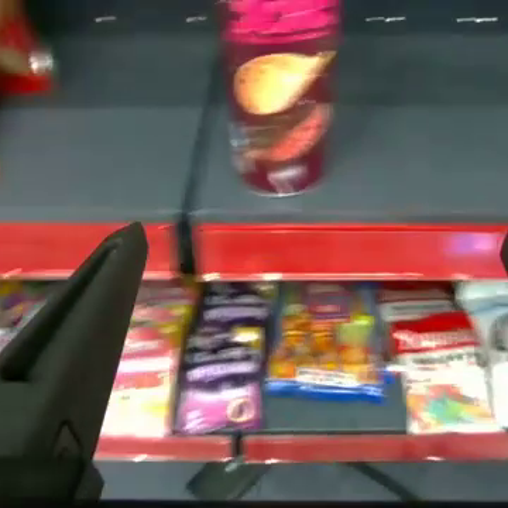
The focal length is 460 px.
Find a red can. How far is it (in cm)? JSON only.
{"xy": [280, 30], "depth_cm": 23.9}
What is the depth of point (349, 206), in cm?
31.5
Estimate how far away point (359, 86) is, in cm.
42.8
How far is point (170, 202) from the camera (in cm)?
31.9
